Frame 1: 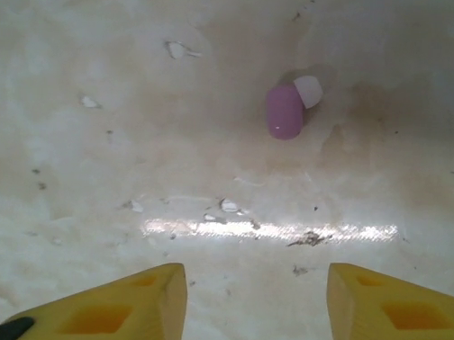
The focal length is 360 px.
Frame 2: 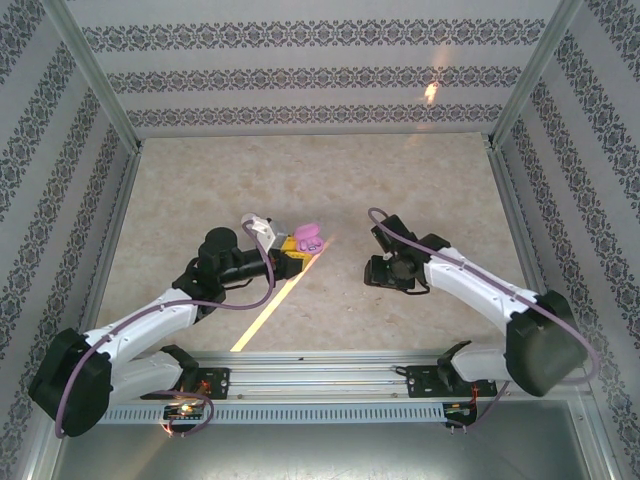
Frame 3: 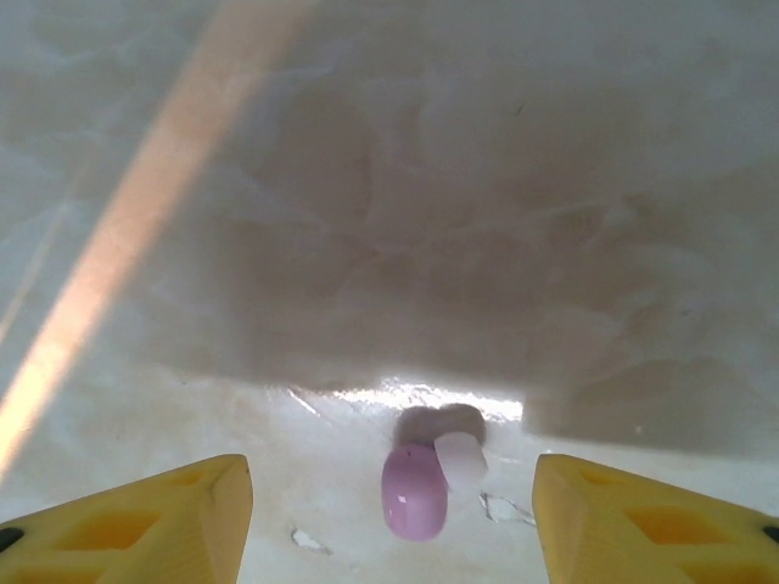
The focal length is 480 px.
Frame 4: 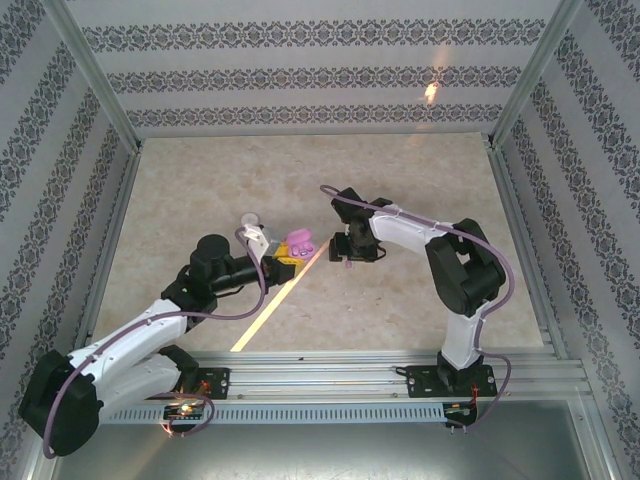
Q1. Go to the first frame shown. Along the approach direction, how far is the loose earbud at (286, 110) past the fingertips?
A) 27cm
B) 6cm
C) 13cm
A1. B

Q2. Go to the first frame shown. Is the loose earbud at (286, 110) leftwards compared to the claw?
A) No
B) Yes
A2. A

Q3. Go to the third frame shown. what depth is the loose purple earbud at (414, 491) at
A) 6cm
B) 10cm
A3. B

